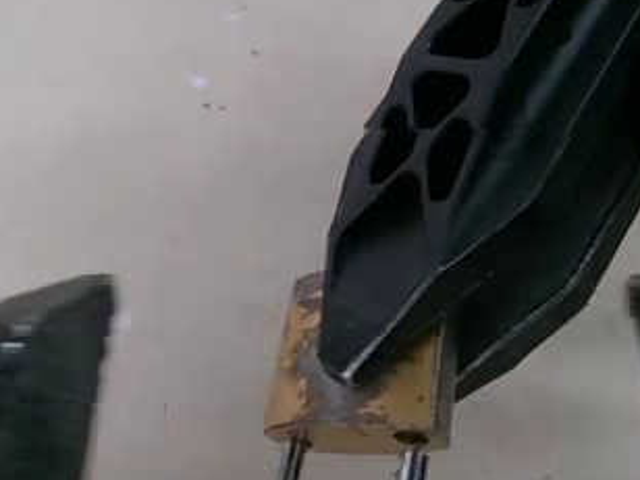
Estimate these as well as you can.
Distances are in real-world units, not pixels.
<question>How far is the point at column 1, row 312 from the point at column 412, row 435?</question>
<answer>approximately 4.9 centimetres</answer>
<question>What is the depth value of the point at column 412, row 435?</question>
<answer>approximately 9.8 centimetres</answer>
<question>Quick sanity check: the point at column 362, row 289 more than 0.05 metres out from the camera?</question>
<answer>yes</answer>
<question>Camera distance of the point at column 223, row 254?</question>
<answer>approximately 20.5 centimetres</answer>
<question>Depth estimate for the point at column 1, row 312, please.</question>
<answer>approximately 8.4 centimetres</answer>
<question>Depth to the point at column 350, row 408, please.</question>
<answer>approximately 9.9 centimetres</answer>
